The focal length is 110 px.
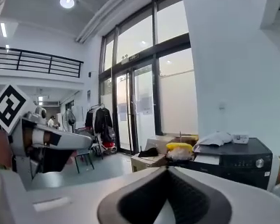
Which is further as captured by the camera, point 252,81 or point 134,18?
point 134,18

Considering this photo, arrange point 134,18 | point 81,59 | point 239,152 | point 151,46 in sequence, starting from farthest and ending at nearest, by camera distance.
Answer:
1. point 81,59
2. point 134,18
3. point 151,46
4. point 239,152

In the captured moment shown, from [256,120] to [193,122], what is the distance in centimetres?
103.3

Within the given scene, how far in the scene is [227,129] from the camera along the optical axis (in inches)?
46.48

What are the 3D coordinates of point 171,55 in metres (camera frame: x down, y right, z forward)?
(-1.210, 0.623, 2.126)

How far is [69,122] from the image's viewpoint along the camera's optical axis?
3561 mm

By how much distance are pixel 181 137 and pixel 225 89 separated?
119.8 centimetres

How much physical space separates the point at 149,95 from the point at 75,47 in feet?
14.011

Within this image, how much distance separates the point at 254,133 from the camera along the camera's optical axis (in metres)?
0.912

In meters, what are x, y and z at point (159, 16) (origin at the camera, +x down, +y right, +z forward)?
(-2.449, 0.359, 2.295)

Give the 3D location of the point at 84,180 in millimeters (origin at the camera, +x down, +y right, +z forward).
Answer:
(1246, -1096, 1852)

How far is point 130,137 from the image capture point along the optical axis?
114.61 inches

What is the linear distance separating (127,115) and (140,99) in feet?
2.008

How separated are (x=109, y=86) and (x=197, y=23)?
3.070 meters

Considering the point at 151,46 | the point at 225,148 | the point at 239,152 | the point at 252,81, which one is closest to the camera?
the point at 239,152

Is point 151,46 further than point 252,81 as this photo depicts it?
Yes

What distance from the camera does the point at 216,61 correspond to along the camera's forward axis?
126.1 centimetres

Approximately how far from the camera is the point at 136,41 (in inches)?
110.97

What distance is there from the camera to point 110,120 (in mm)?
3363

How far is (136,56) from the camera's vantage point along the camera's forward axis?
2674 millimetres

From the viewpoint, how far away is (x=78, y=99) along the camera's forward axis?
5.019 m

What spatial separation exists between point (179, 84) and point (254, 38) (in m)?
1.484

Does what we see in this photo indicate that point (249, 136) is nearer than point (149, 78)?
Yes
